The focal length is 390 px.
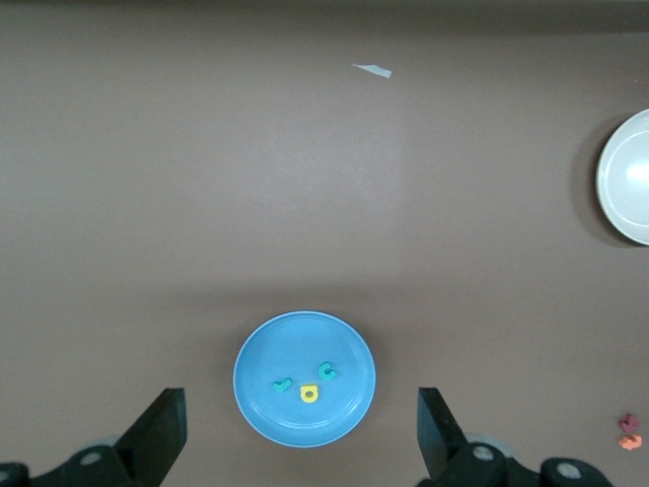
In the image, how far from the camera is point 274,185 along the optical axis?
54.8 centimetres

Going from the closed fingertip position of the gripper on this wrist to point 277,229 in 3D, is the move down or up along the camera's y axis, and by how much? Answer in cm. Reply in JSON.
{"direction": "up", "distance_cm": 8.8}

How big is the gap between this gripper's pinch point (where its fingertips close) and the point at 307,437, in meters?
0.446

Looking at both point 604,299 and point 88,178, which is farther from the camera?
point 604,299

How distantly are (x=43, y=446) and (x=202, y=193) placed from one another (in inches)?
16.97

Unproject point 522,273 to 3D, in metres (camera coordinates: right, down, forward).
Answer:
(0.286, 0.037, 0.573)

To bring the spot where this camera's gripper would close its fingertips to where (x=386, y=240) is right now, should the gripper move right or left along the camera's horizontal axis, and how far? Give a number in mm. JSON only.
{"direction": "right", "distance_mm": 95}

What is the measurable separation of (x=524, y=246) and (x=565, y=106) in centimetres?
20.8

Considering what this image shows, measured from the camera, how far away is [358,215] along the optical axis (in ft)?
1.825

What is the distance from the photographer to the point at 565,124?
0.560 m

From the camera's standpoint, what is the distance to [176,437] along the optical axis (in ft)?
0.467

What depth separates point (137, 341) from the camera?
55.5cm

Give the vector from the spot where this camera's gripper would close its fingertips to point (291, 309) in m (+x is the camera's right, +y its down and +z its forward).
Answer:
(-0.041, 0.026, 0.399)

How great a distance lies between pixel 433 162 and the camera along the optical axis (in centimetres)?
55.5

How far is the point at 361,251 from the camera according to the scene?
22.07 inches

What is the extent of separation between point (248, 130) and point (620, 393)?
67.6cm

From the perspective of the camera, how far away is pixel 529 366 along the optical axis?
1.915 feet

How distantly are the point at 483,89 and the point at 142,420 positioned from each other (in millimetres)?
580

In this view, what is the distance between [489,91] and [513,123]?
5.7 cm

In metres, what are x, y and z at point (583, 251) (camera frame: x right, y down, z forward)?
(0.377, 0.005, 0.575)

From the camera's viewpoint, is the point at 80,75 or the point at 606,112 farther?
the point at 606,112

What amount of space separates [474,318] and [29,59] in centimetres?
70.7

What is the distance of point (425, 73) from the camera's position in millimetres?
545

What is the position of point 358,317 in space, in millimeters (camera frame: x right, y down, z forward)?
(44, 100, 568)
